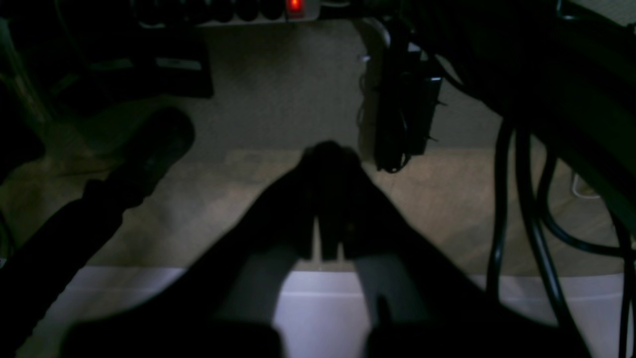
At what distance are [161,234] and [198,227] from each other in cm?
17.4

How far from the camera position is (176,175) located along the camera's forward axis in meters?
0.859

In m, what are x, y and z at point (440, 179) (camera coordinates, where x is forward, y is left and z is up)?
(0.894, -0.388, 0.009)

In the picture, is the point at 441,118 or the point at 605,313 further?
the point at 605,313

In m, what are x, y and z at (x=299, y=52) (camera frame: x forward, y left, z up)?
(0.598, 0.052, 0.286)

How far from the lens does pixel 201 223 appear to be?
3.303 feet

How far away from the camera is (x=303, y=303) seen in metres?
1.348

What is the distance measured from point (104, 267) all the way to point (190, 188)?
0.772m

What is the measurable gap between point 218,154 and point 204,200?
0.220 metres

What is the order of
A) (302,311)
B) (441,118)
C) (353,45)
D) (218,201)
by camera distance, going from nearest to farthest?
1. (353,45)
2. (441,118)
3. (218,201)
4. (302,311)

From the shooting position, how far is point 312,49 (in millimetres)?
593

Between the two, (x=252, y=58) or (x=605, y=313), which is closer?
(x=252, y=58)

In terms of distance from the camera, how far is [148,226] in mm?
1035

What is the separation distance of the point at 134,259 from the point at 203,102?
912 millimetres

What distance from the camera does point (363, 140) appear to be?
0.748 meters

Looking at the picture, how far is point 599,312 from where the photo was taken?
1270mm

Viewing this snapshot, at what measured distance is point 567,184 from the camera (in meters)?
0.918

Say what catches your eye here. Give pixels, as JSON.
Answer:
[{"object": "red light", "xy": [295, 7]}]
